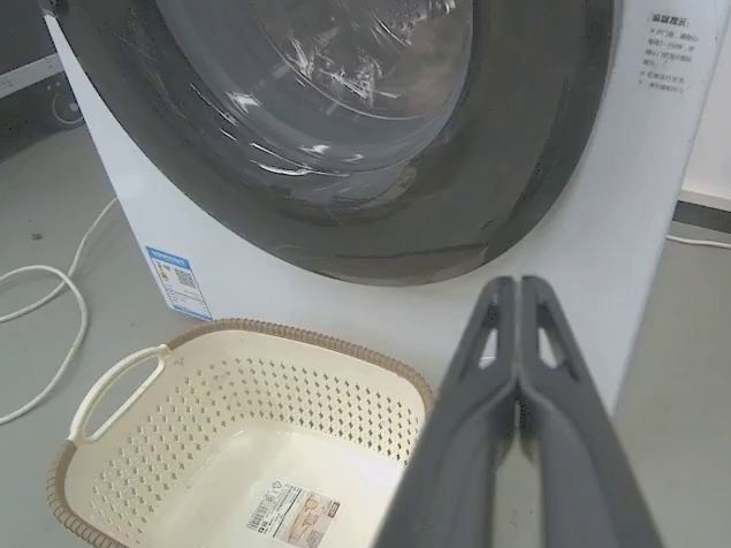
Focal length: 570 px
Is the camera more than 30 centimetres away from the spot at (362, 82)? Yep.
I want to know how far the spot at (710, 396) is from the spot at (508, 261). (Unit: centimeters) Approximately 40.1 centimetres.
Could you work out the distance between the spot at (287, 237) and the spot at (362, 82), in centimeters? Approximately 15.8 centimetres.
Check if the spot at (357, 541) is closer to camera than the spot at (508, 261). Nope.
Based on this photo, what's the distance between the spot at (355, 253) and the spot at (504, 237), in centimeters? Approximately 15.1 centimetres.
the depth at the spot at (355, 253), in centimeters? Approximately 51.3 centimetres.
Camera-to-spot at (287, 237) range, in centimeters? Approximately 55.2 centimetres.
